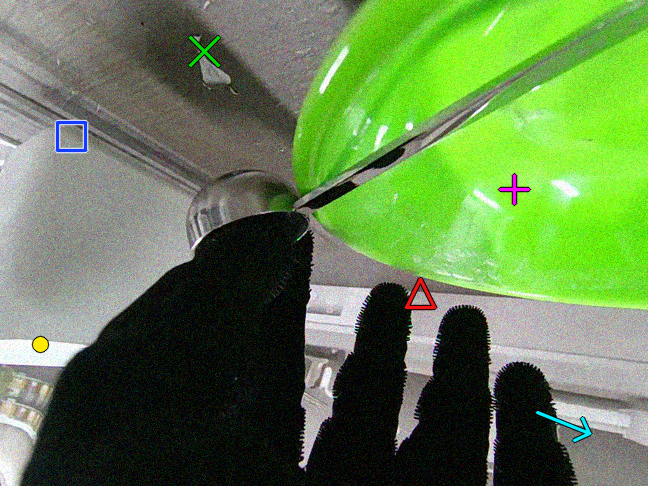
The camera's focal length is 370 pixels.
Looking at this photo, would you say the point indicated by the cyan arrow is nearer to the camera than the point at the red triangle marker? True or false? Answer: True
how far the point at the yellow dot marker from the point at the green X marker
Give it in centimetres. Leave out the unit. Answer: 11.9
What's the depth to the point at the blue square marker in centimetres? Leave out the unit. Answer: 16.8
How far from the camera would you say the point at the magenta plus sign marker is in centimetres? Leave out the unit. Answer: 14.5
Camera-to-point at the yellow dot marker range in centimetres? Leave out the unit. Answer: 13.4
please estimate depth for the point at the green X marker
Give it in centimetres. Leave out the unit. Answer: 13.1
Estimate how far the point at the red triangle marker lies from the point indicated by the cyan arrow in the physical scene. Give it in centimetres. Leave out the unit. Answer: 22.3
